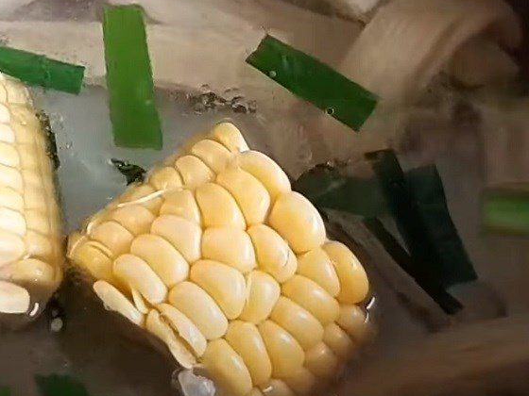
Operator: Seen from the camera, which is farther off, the corn cob piece located at [230, 278] or the spot at [146, 104]?
Robot: the spot at [146, 104]
Operator: What's the camera depth reading for the spot at [51, 271] in m?
Robot: Estimated at 0.247 m.
Operator: Find the distance between the spot at [146, 104] and the corn cob piece located at [230, 278]. I need it in m.
Robot: Just about 0.052 m.
Operator: How far does the camera sit from the spot at [409, 297] in m?
Robot: 0.259 m.
Operator: What depth would a depth sensor at the camera report for the spot at [396, 128] in m?
Robot: It's roughly 0.274 m from the lens.
